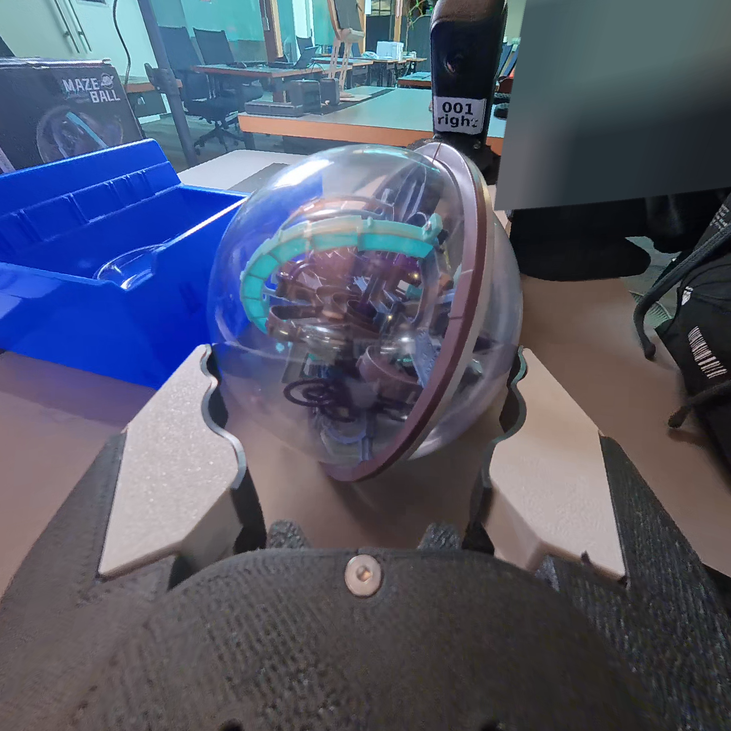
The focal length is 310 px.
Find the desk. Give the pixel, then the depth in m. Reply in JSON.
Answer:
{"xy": [59, 415], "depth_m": 0.214}

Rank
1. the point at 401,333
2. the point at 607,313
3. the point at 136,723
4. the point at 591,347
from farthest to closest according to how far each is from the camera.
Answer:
the point at 607,313 > the point at 591,347 > the point at 401,333 > the point at 136,723

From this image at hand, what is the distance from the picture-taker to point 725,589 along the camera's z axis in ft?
0.46

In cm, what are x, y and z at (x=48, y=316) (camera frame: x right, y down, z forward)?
(-19.4, -3.0, 18.8)

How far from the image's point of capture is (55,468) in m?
0.19

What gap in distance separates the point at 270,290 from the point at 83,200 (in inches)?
13.45

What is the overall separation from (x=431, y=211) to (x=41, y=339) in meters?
0.28

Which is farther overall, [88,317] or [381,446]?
[88,317]

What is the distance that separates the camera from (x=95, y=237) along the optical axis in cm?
32.2

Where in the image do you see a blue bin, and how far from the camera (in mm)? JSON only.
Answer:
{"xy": [79, 284], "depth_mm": 152}

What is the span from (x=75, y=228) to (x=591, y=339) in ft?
1.69

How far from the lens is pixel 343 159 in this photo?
0.12 meters

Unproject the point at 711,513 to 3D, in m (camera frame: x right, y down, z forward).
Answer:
(0.205, 0.088, 0.182)

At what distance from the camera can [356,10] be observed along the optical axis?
101.4cm

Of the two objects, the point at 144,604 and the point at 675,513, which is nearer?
the point at 144,604

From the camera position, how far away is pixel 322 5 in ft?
16.37

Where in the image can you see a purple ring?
(470, 300)

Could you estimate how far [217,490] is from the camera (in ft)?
0.22

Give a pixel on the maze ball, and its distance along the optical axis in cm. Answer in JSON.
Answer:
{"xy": [364, 312], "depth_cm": 10.6}

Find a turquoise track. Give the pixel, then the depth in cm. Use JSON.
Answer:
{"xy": [316, 245], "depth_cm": 10.6}

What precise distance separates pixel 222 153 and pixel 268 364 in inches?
174.97

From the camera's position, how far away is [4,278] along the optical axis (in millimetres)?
166
